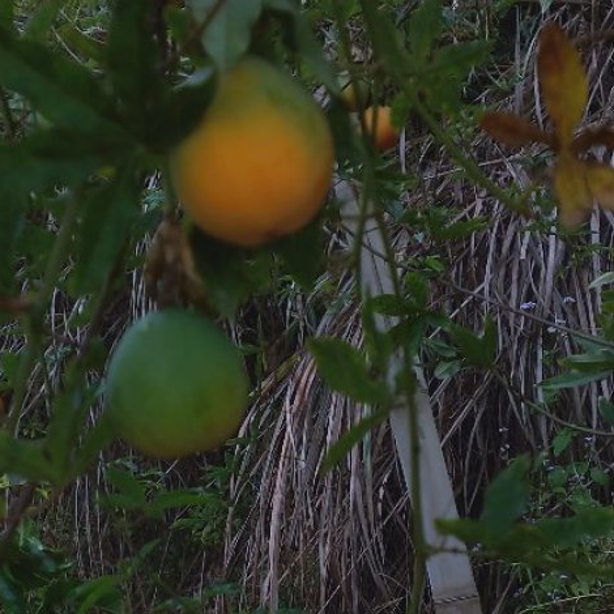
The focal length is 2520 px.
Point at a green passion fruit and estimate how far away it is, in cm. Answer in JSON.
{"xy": [175, 386], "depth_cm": 101.0}
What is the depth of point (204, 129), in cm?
96.1
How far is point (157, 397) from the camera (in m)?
1.012
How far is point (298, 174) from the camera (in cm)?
95.6
